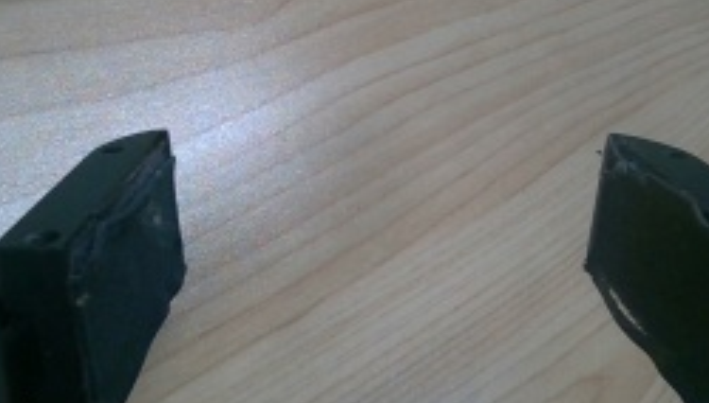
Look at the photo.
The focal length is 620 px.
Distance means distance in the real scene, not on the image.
**distance from pixel (x=106, y=177) to pixel (x=594, y=387)? Use a full sentence.**
The direct distance between pixel (x=106, y=177) and pixel (x=594, y=387) works out to 13.9cm.

**Which is closer to where the photo was taken from, pixel (x=106, y=177) or pixel (x=458, y=69)? Use a full sentence.**
Measured from the camera, the closer of pixel (x=106, y=177) and pixel (x=458, y=69) is pixel (x=106, y=177).

**Let me know the depth of pixel (x=449, y=66). Tell me briefly.**
From the lens, pixel (x=449, y=66) is about 18.1cm away.

**Range to pixel (x=370, y=75)? Tell me briefly.**
The camera sees pixel (x=370, y=75) at a depth of 16.5cm.

**How far off is pixel (x=350, y=143) from whoever took this picture? Tell me briefly.**
Pixel (x=350, y=143) lies at roughly 15.4cm from the camera.

